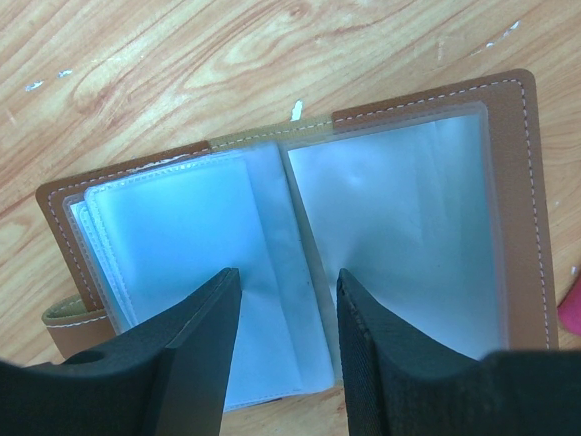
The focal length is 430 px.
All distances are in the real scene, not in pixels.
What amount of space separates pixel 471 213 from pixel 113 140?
0.388ft

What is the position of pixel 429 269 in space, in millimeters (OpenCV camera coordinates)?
(46, 17, 140)

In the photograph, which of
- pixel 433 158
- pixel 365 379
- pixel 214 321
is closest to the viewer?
pixel 365 379

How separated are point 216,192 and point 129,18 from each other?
60 mm

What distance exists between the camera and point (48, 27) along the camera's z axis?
13.4cm

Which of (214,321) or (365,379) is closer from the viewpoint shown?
(365,379)

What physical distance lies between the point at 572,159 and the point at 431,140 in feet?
0.21

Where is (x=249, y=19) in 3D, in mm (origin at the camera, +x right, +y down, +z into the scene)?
(-13, -62, 135)

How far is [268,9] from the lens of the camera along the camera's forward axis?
134 mm

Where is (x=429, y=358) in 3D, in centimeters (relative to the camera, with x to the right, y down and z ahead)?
(2.4, 2.4, 7.3)

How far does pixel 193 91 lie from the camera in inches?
5.54

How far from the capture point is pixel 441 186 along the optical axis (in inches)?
5.13

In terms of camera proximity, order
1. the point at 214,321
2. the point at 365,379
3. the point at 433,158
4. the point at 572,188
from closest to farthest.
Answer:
the point at 365,379 < the point at 214,321 < the point at 433,158 < the point at 572,188

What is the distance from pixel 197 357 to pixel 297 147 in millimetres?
69

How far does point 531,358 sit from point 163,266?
4.85 inches

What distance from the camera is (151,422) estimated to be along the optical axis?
0.211 feet

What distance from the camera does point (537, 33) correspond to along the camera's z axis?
13.8 centimetres

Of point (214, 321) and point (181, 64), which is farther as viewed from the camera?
point (181, 64)

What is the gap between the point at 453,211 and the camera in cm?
13.3

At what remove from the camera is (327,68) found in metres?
0.14

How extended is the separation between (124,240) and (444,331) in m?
0.11

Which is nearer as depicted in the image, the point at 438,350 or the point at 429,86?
the point at 438,350

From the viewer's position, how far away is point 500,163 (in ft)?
0.41
